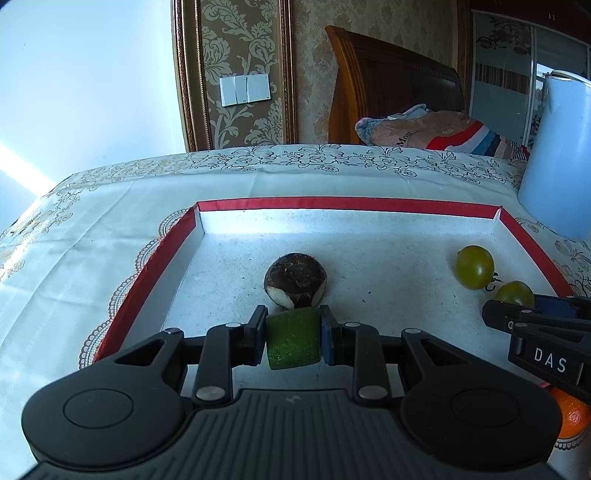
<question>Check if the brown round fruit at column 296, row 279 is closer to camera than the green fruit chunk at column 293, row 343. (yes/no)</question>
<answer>no</answer>
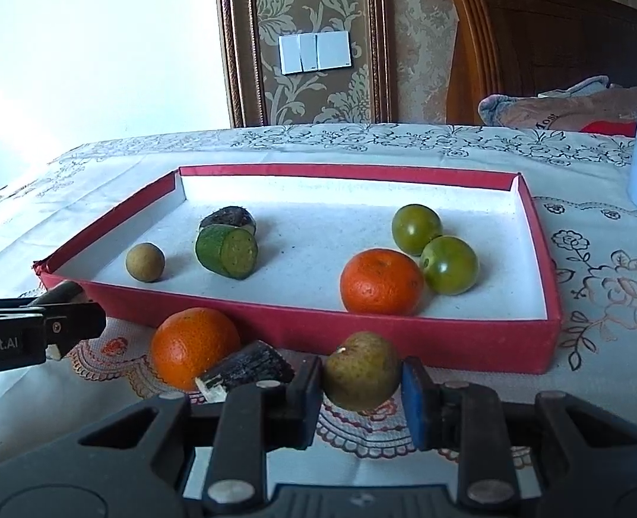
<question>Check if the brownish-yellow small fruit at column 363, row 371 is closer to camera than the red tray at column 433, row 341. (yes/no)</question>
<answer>yes</answer>
